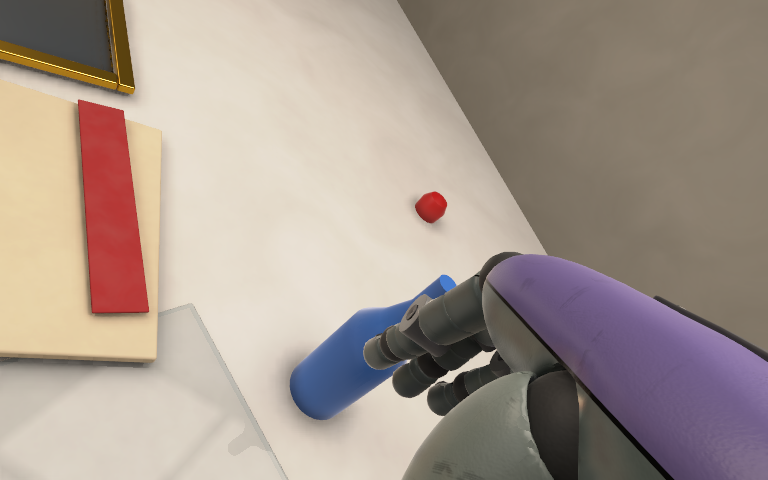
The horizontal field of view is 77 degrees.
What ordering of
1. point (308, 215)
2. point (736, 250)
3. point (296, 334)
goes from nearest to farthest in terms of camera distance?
1. point (296, 334)
2. point (308, 215)
3. point (736, 250)

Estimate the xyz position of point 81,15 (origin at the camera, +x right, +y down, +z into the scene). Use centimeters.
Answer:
(-60.6, -45.0, 97.3)

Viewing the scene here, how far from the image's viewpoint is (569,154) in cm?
260.6

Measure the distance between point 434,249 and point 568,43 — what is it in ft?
6.479

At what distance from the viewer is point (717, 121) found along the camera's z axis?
2122 millimetres

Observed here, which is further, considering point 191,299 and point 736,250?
point 736,250

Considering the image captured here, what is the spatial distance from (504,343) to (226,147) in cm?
100.1

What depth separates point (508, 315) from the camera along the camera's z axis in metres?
0.103

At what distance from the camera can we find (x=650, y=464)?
5.8 centimetres

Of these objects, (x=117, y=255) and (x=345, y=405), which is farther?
(x=345, y=405)

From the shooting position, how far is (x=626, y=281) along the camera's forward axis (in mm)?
2339

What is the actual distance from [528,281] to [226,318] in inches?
29.06

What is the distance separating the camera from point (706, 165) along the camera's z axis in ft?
7.014

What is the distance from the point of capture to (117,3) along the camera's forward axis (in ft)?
3.377

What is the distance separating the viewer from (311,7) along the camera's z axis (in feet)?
5.653

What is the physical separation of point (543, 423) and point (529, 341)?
20 mm

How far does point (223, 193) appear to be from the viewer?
0.933 meters

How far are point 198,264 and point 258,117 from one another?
475 millimetres

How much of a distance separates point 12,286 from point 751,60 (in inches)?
102.78

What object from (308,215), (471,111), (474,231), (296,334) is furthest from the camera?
(471,111)

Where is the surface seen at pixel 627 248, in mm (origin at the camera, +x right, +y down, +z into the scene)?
(1178, 41, 2349)

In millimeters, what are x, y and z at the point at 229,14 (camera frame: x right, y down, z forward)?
(-427, -623, 1341)
